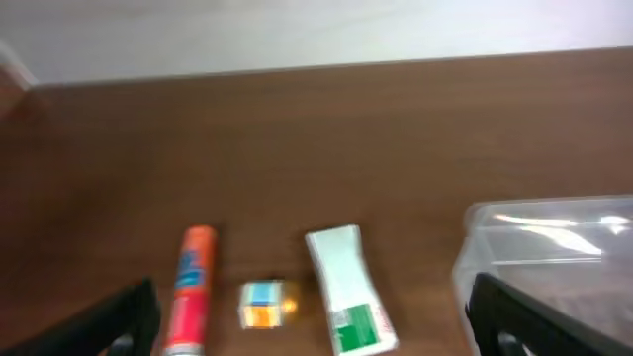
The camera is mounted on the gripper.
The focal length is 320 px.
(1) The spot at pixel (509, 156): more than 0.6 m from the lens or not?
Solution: no
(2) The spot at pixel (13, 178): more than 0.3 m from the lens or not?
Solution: yes
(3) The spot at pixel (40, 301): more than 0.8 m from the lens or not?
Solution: no
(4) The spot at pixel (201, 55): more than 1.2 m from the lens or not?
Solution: no
